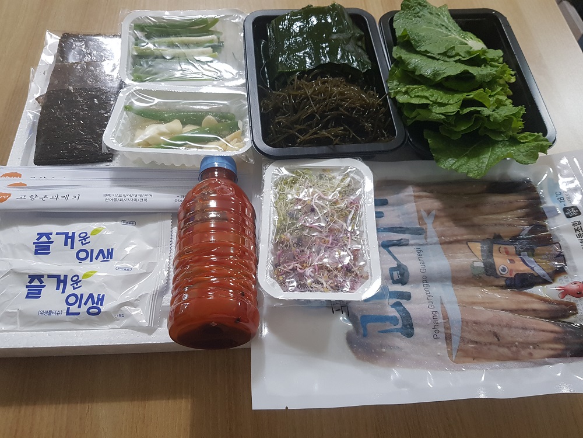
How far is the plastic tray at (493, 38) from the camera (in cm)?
48.8
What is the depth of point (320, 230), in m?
0.374
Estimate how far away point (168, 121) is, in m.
0.429
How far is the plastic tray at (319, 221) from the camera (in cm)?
39.1
